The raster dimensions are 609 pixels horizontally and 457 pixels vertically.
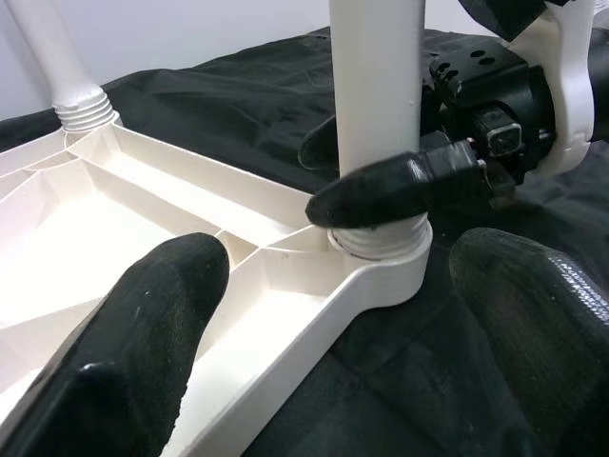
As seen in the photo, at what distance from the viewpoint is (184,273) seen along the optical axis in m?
0.07

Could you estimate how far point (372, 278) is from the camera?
0.15 metres

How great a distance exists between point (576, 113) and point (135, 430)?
0.15m

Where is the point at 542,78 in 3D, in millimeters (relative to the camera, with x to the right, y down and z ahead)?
(86, -55, 140)

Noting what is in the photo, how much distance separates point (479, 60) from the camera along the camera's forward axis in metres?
0.15

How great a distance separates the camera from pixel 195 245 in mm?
88

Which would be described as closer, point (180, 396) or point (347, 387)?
point (180, 396)

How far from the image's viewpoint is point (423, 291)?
16.6cm

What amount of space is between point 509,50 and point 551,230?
84 millimetres

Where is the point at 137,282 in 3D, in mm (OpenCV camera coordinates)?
(-30, 9, 68)

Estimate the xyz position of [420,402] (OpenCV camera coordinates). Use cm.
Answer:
(3.8, 5.8, 13.0)

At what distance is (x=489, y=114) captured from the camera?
145 mm

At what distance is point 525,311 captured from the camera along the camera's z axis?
0.222ft

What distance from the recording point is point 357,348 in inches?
5.89

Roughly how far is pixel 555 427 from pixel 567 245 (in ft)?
0.44

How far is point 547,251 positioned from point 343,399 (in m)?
0.09

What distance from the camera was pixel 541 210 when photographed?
0.627 feet

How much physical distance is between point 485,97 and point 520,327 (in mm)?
108

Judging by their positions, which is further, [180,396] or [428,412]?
[428,412]

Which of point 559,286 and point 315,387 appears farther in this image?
point 315,387
